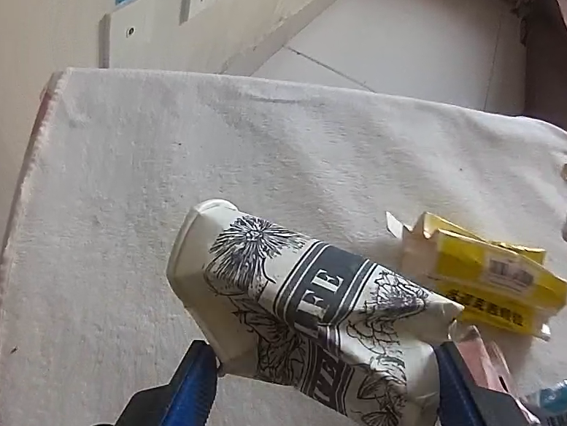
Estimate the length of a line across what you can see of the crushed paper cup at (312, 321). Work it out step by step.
Actual span ≈ 3.9 cm
Endpoints: (285, 385), (344, 249)
Span in pixels = sqrt((344 - 285)^2 + (385 - 249)^2) = 148 px
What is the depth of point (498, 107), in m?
1.332
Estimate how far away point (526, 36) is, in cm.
166.7
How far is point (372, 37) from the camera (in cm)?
132.3
